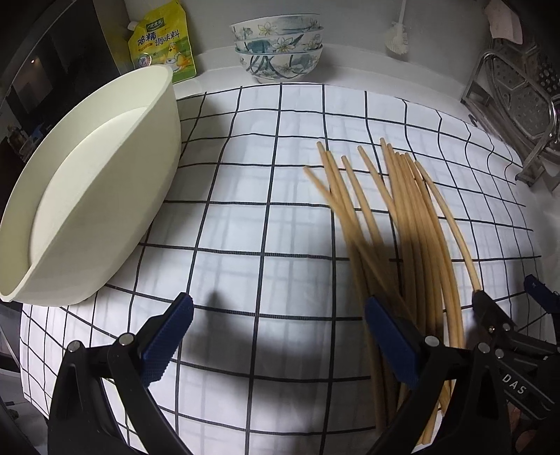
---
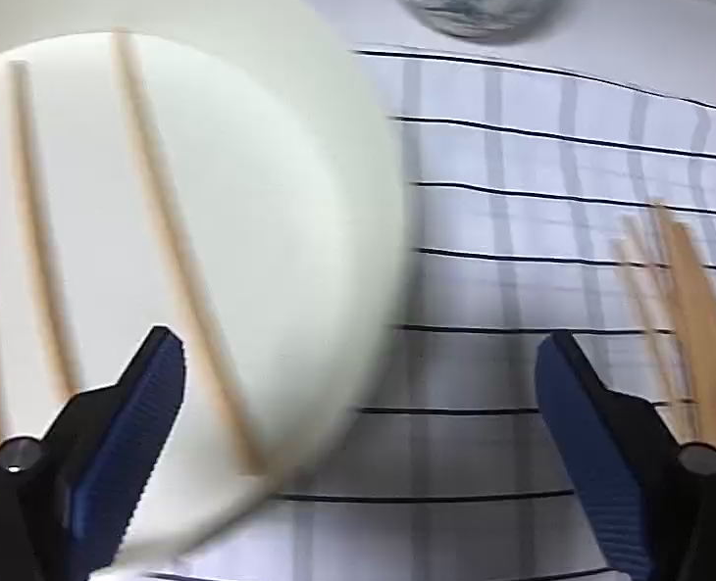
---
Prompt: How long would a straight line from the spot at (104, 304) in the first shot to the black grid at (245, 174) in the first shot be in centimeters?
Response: approximately 16.3 centimeters

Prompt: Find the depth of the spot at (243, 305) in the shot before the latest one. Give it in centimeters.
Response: approximately 12.7 centimeters

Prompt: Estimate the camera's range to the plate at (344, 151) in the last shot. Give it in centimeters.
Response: approximately 25.8 centimeters

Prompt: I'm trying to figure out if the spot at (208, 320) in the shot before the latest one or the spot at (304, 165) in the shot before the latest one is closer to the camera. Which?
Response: the spot at (208, 320) in the shot before the latest one

